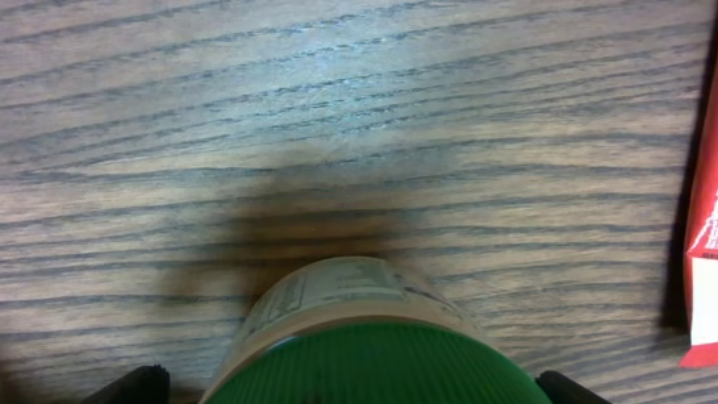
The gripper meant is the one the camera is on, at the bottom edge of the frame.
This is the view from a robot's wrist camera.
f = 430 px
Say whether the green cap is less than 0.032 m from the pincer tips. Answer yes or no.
no
